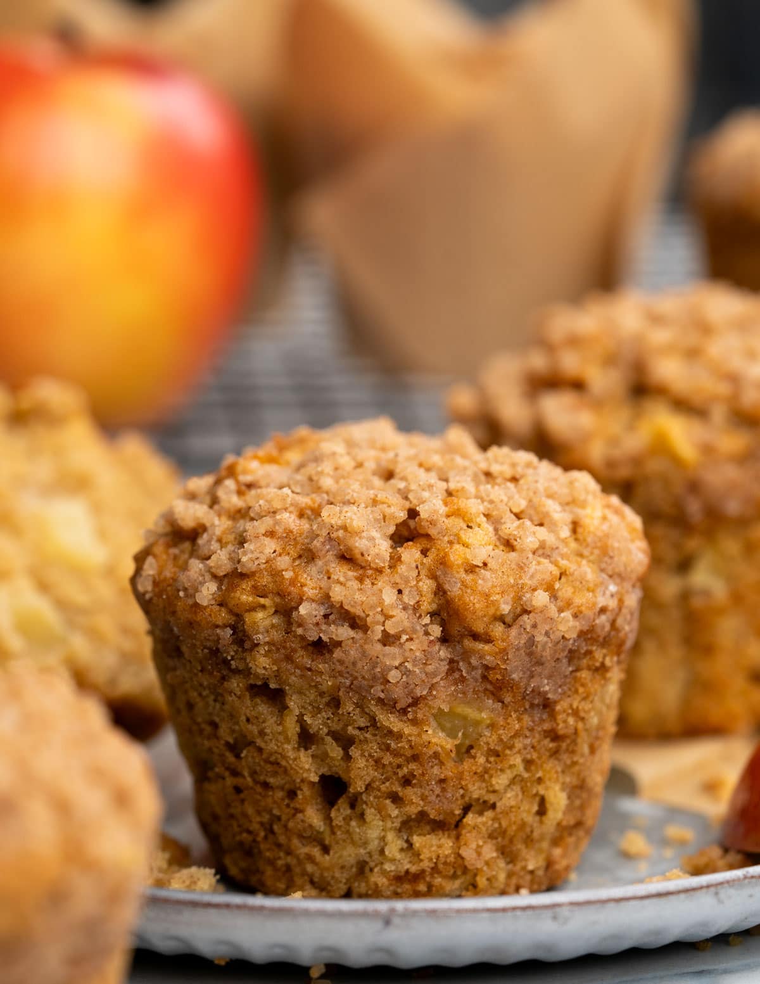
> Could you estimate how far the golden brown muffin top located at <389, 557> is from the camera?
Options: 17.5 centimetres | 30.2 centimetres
30.2 centimetres
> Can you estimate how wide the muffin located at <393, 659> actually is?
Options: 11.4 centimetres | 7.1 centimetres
7.1 centimetres
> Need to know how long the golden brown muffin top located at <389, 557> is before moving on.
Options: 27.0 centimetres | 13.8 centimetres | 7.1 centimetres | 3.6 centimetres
7.1 centimetres
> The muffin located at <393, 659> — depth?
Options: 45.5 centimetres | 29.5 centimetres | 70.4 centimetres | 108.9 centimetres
29.5 centimetres
